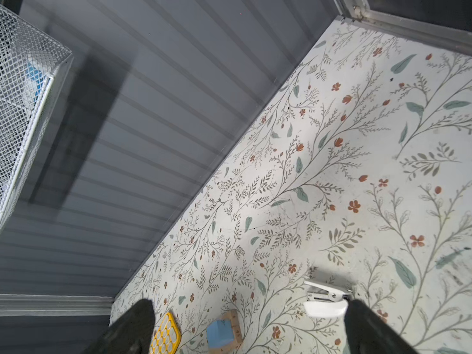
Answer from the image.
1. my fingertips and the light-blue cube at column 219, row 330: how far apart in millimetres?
Approx. 307 millimeters
